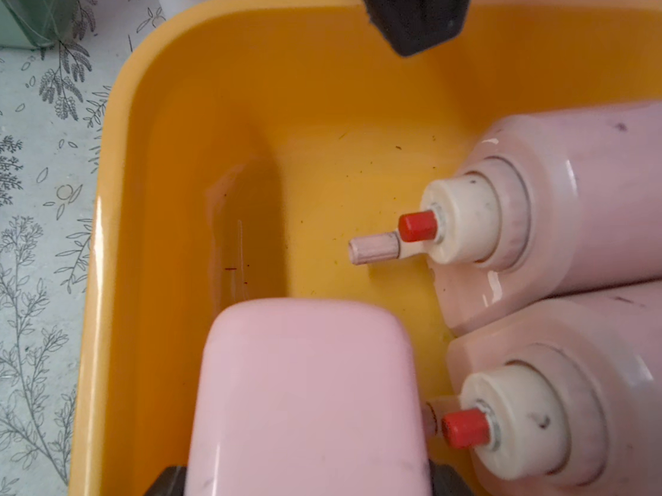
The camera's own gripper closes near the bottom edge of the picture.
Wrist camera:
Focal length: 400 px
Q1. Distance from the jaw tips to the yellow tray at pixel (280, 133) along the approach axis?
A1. Looks like 13.2 cm.

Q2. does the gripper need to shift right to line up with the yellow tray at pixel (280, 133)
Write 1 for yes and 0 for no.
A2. 0

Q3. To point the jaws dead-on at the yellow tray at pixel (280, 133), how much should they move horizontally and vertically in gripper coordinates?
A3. It's 1.0 cm left and 5.6 cm up in the gripper's frame.

